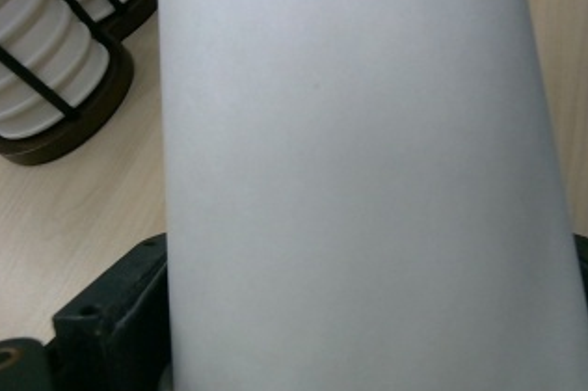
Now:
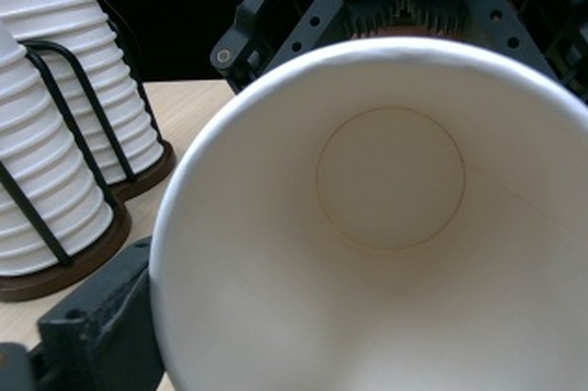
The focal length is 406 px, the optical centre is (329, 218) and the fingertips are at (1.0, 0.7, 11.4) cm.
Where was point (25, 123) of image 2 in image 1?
out of view
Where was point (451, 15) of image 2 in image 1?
out of view
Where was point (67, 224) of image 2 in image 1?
[57, 70]
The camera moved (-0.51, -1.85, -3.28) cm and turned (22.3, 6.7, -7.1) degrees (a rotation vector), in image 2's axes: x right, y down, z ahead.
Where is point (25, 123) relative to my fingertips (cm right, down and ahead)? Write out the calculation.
Match in image 1: out of view, so can't triangulate
Estimated depth ≈ 23.1 cm
Right of the camera ≈ -17.6 cm
Down from the camera ≈ -5.5 cm
Offset = (right, down, depth) − fingertips = (-17.6, -5.5, 23.1) − (1.0, 0.7, 11.4) = (-18.6, -6.2, 11.7) cm
Between the fingers? no
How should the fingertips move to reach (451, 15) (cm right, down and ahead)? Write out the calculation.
Match in image 1: out of view, so can't triangulate
Estimated depth ≈ 11.3 cm
Right of the camera = (x − centre x) × depth ÷ focal length = (451 − 329) × 11.3 ÷ 406 = 3.4 cm
Down from the camera = (y − centre y) × depth ÷ focal length = (15 − 218) × 11.3 ÷ 406 = -5.7 cm
Offset = (right, down, depth) − fingertips = (3.4, -5.7, 11.3) − (1.0, 0.7, 11.4) = (2.4, -6.4, -0.1) cm
Between the fingers? no
